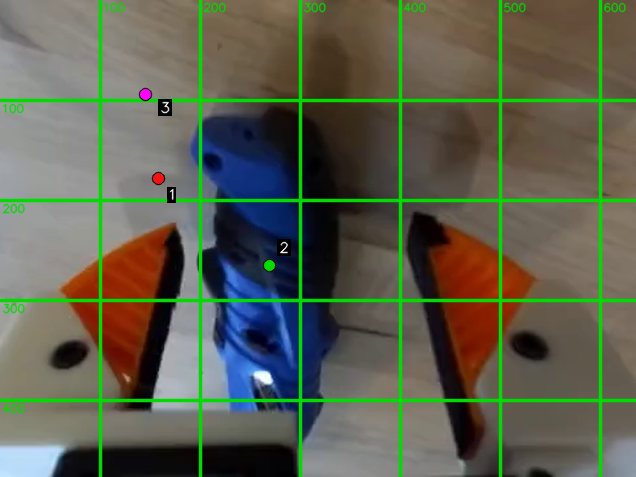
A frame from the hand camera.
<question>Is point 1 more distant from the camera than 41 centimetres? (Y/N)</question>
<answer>N</answer>
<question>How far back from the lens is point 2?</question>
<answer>20.4 centimetres</answer>
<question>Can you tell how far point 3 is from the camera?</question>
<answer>18.3 centimetres</answer>
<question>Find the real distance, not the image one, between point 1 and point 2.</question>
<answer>6.1 centimetres</answer>
